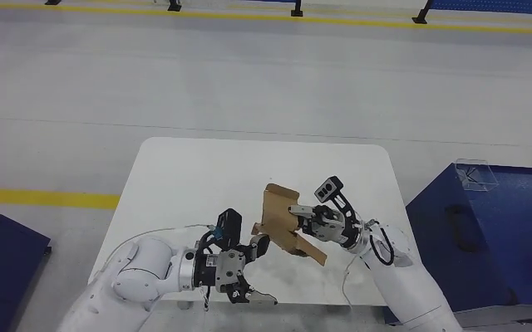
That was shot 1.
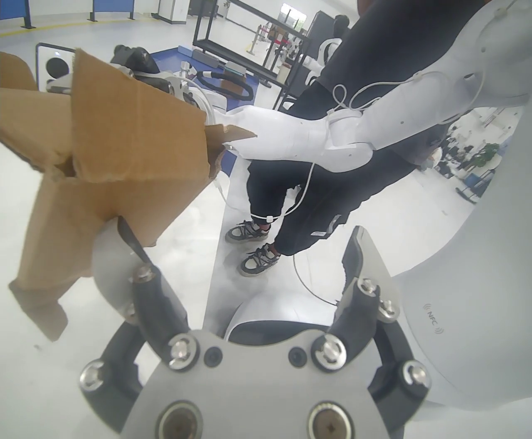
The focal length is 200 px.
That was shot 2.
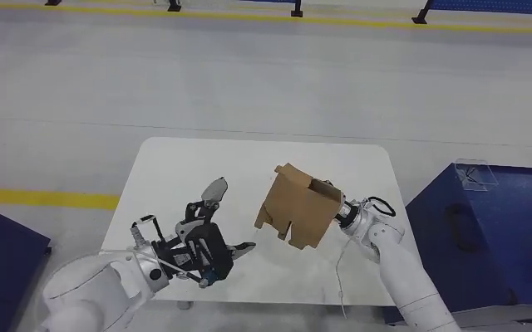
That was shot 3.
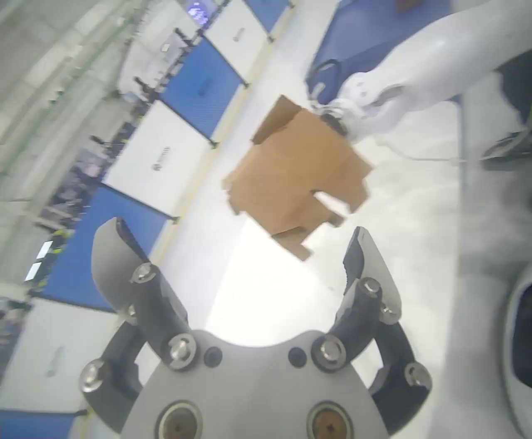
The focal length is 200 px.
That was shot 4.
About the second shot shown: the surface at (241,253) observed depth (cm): 129
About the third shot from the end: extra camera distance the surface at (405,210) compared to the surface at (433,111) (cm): 268
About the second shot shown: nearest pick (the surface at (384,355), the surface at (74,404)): surface at (384,355)
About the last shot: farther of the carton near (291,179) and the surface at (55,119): surface at (55,119)
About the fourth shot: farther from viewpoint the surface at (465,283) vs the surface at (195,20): surface at (195,20)
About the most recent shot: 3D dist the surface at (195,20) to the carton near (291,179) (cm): 593
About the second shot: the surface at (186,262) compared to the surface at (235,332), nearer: surface at (186,262)
